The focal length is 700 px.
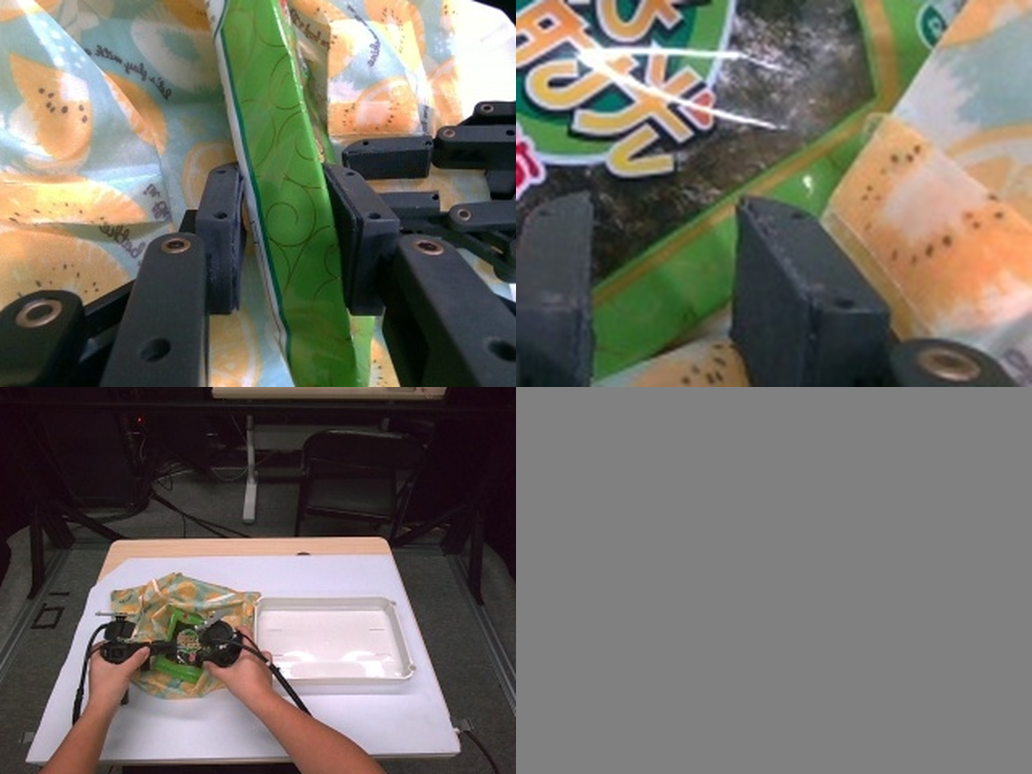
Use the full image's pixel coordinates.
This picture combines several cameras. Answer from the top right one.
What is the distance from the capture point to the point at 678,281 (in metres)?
0.100

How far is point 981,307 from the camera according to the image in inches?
2.89

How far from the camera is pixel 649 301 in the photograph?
9.9cm

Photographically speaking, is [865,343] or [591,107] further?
[591,107]

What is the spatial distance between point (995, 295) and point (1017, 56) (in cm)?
2.8

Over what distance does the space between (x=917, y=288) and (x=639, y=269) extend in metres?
0.038

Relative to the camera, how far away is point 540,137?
0.316 feet

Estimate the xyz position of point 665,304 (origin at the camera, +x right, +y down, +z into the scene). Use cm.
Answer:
(-1.6, 1.6, 10.0)

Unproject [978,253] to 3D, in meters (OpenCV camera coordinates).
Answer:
(0.019, 0.006, 0.075)

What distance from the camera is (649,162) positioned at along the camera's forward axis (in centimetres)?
10.1

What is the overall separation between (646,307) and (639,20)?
4.2 centimetres

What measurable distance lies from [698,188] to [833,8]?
0.111 feet

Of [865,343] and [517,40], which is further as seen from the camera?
[517,40]

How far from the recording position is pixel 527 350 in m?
0.067

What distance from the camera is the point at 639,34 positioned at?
0.102m

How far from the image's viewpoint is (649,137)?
0.101m
